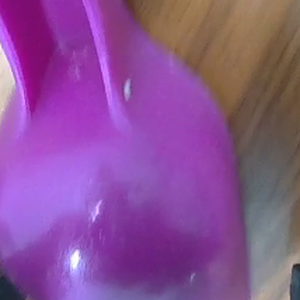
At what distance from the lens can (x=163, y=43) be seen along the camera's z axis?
5.02 inches

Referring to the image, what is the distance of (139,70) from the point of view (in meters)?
0.118

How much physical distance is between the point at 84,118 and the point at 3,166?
0.021 m

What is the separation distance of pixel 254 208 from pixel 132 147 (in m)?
0.053

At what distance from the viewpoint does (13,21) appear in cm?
11.4

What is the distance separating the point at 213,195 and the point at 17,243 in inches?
1.70

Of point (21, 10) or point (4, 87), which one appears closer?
point (21, 10)

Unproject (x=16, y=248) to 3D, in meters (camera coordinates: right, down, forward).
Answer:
(-0.028, 0.021, 0.114)

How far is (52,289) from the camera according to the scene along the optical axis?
113mm

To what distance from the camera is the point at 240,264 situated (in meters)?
0.139

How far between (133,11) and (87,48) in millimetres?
14

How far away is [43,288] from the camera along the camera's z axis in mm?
114

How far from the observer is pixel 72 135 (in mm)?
113

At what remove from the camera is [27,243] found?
4.42 inches

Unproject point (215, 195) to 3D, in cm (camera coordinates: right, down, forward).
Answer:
(1.5, 1.0, 12.2)

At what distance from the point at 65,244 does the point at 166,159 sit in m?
0.027

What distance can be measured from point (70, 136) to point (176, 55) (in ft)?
0.109

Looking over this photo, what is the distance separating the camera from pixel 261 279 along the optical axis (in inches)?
6.44

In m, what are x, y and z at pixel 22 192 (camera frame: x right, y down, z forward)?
(-0.026, 0.009, 0.113)

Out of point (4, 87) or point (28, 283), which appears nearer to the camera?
point (28, 283)
